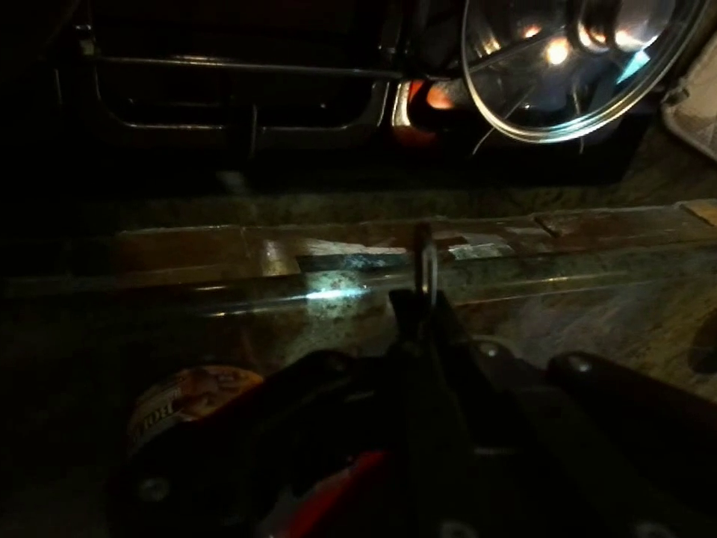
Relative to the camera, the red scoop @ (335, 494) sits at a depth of 92 millimeters.
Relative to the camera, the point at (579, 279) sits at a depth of 383 millimeters.
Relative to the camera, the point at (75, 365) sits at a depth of 266 millimeters.
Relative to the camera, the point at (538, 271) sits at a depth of 374 millimeters.
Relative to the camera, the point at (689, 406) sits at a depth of 111 millimeters.
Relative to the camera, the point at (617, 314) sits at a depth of 420 millimeters.
